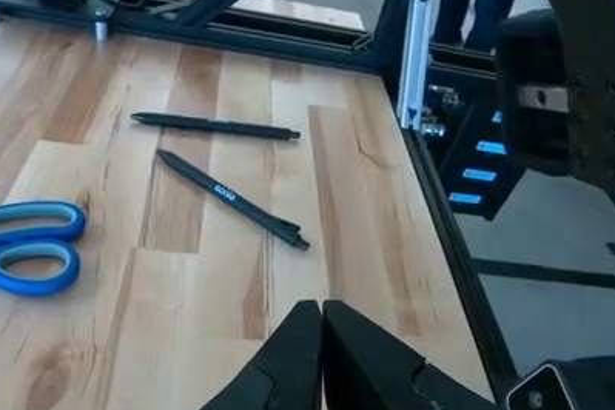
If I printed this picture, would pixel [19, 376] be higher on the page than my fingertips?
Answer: No.
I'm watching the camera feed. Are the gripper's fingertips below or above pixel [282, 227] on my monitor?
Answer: In the image, the gripper's fingertips are below pixel [282, 227].
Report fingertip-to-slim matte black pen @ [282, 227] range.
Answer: The fingertips are 9.8 inches from the slim matte black pen @ [282, 227].
